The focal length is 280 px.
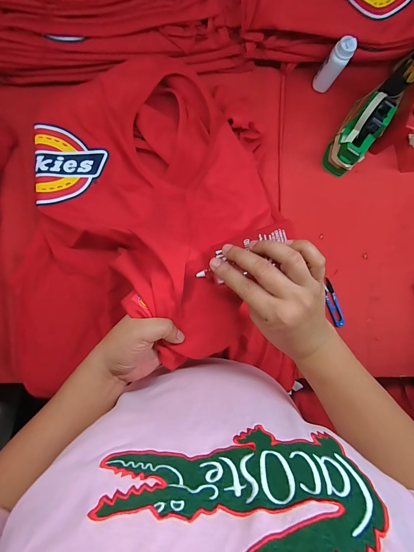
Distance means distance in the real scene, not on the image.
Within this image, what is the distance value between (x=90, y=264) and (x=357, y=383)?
1.506ft

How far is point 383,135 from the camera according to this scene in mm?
573

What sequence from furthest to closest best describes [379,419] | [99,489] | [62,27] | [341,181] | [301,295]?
[341,181], [62,27], [379,419], [301,295], [99,489]

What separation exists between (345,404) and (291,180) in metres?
0.444

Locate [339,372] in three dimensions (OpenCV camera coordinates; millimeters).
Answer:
(147, 108, 309)

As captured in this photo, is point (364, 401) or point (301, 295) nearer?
point (301, 295)

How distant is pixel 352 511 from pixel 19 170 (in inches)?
26.60

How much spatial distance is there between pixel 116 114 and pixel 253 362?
0.506 meters

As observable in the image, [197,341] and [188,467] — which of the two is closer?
[188,467]

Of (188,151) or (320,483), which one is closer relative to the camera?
(320,483)

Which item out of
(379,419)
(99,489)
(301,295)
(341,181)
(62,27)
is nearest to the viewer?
(99,489)

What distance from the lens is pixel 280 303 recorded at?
0.272m

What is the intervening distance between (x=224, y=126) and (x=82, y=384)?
1.495 feet

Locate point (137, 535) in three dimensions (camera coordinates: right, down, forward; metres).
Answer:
(-0.043, 0.159, 0.169)

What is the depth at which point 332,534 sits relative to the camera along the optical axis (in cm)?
17.1

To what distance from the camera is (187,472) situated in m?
0.208

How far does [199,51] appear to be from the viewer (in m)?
0.526

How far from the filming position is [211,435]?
9.61 inches

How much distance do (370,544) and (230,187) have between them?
1.492ft

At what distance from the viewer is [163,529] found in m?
0.172

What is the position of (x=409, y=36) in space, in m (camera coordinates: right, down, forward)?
(0.386, -0.456, 0.529)

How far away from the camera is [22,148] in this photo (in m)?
0.532

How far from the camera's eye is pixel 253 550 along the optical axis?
6.55 inches
